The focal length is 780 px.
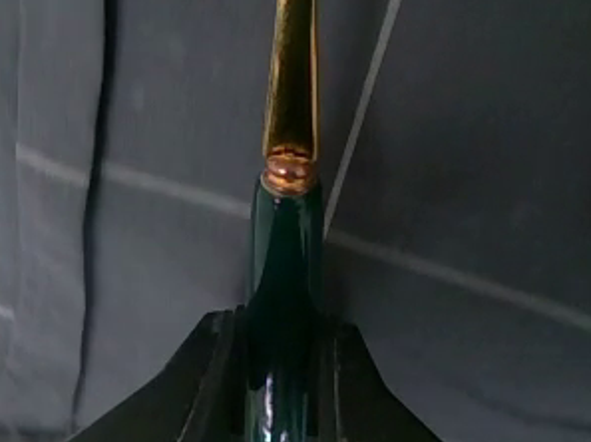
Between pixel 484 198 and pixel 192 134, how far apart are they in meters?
0.051

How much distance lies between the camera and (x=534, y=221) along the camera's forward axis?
0.130 meters

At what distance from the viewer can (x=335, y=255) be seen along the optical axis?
0.145 meters

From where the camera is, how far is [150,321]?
0.169 metres

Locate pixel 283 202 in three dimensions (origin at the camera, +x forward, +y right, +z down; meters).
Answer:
(0.120, -0.002, -0.003)

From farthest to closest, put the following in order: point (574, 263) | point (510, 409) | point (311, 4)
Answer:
point (510, 409)
point (574, 263)
point (311, 4)

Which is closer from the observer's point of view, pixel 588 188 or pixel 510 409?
pixel 588 188

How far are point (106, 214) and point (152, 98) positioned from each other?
0.029 metres

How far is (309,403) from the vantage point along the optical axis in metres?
0.099

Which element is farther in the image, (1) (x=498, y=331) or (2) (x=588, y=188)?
(1) (x=498, y=331)

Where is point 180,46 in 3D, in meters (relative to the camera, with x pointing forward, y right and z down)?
(0.129, -0.019, -0.028)

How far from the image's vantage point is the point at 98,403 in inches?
7.46

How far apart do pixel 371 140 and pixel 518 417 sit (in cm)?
6.9

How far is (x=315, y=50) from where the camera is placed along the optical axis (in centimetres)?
11.2

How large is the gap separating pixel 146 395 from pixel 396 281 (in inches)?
2.30

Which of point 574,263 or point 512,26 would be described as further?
point 574,263

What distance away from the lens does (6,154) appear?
15.3cm

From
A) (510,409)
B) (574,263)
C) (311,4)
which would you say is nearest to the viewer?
(311,4)

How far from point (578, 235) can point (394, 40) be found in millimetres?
45

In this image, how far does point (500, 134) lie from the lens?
0.403ft

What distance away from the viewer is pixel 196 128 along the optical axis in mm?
137

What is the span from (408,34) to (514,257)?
4.4 cm

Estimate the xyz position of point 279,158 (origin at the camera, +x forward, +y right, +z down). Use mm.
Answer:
(117, -2, -9)
